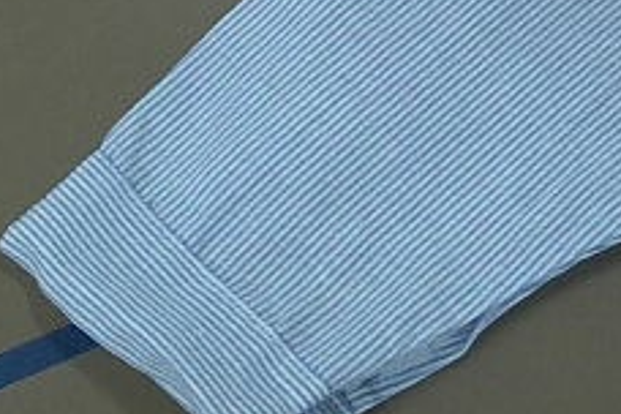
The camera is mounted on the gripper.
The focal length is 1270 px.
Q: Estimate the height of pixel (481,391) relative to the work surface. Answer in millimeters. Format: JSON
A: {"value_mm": 0}
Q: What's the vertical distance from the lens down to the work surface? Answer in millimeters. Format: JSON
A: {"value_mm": 379}
